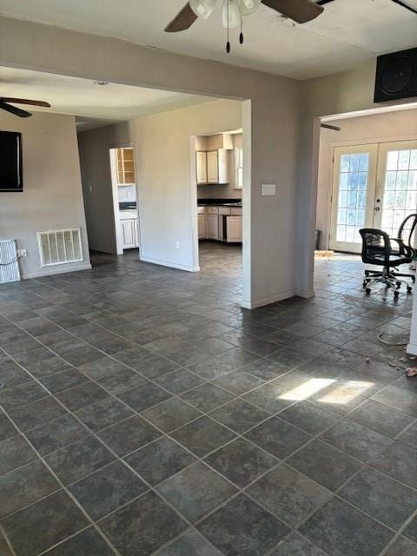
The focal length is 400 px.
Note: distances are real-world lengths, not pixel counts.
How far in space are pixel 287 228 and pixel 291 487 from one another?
3.50 m

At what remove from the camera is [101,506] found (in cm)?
191

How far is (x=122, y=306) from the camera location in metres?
5.00

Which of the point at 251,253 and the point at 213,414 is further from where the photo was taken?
the point at 251,253

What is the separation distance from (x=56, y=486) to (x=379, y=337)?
9.98 ft

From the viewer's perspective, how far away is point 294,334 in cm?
400

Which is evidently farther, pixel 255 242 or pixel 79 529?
pixel 255 242

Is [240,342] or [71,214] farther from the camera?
[71,214]

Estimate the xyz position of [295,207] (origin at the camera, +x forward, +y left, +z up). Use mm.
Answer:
(5043, -1088, 883)

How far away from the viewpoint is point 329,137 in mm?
8242

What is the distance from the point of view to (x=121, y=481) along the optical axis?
2064 millimetres

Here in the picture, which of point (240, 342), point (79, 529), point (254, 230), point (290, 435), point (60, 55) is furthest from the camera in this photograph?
point (254, 230)

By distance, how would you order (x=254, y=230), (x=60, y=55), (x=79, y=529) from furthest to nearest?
1. (x=254, y=230)
2. (x=60, y=55)
3. (x=79, y=529)

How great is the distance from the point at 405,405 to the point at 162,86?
3.18 m

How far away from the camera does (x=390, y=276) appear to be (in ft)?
18.4

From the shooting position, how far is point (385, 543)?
169 cm

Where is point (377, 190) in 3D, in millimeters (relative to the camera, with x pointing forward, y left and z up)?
(7703, -3217, 1662)

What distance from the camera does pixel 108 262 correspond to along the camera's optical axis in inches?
303

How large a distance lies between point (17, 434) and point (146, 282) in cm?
379

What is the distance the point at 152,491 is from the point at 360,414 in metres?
1.40

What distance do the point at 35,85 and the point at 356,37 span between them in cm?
341

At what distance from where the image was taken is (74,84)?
450 centimetres

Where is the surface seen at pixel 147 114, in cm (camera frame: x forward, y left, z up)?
(677, 103, 274)
